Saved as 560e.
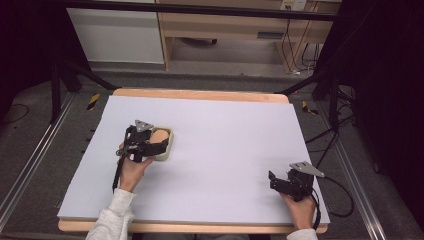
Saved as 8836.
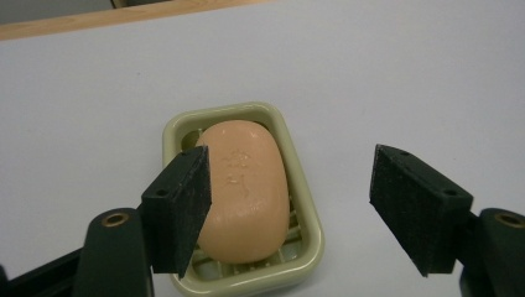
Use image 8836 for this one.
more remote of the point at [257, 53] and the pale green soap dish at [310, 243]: point at [257, 53]
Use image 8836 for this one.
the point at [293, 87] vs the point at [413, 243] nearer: point at [413, 243]
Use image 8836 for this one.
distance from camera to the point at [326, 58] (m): 0.279
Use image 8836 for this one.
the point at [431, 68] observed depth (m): 0.276
